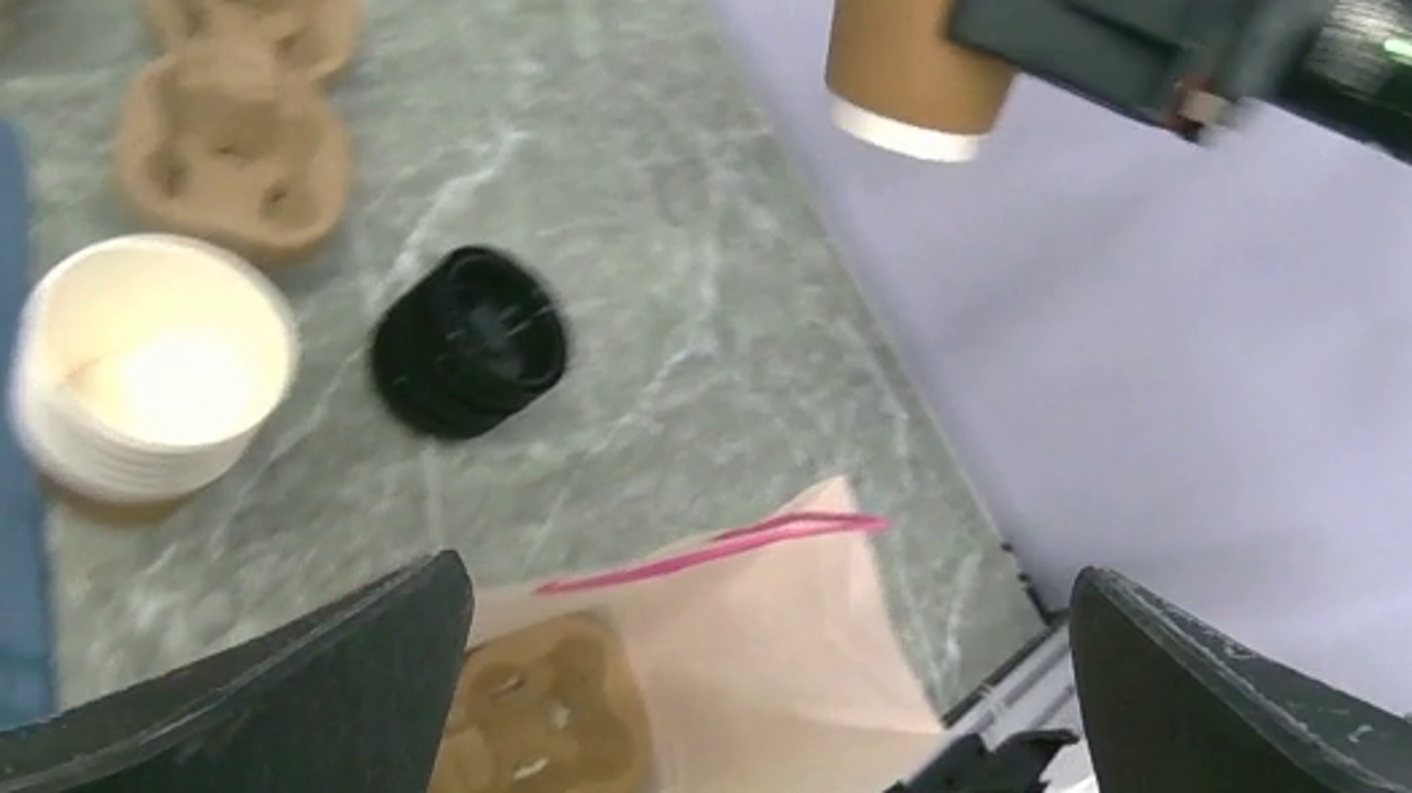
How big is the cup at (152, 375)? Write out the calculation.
Real span ≈ 11.4 cm
Edges: (129, 506), (177, 237)
Span in pixels = √((177 − 129)² + (506 − 237)²) = 273 px
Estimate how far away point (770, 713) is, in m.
0.485
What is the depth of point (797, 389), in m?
0.812
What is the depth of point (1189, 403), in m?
0.784
